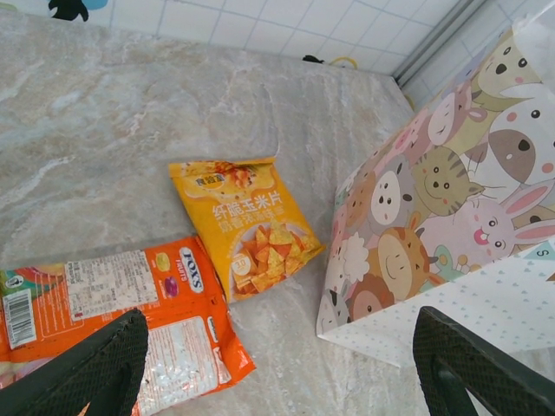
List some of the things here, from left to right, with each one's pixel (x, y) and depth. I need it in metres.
1. orange candy bag: [194, 350], 0.267 m
2. yellow chip bag: [255, 235], 0.344 m
3. cartoon animal box: [454, 214], 0.225 m

